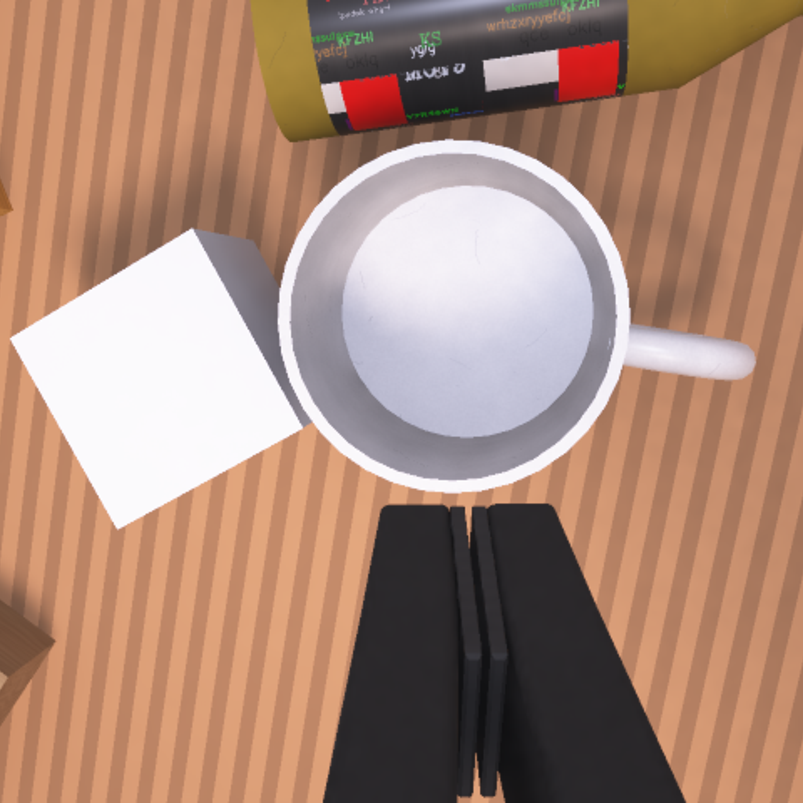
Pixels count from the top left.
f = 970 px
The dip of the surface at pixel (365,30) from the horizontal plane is 15°.
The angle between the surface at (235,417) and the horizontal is 0°.
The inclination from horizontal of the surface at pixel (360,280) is 0°.
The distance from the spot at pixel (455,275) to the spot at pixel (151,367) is 100 mm.
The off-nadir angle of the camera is 9°.
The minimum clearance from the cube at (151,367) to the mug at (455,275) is 7 mm.
